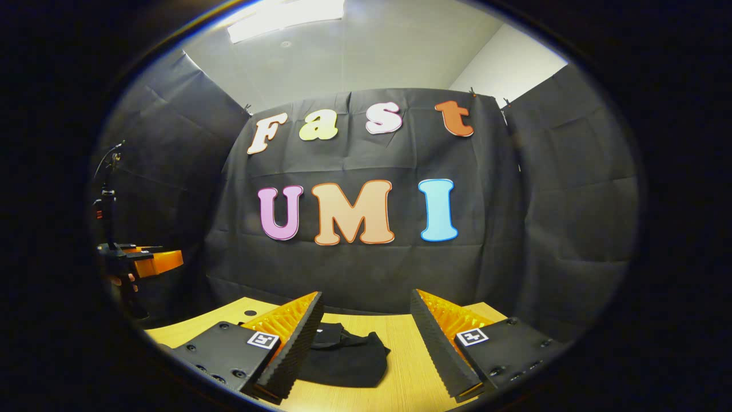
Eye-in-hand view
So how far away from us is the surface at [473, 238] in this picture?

0.702 m

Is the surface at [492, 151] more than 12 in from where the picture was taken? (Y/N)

Y

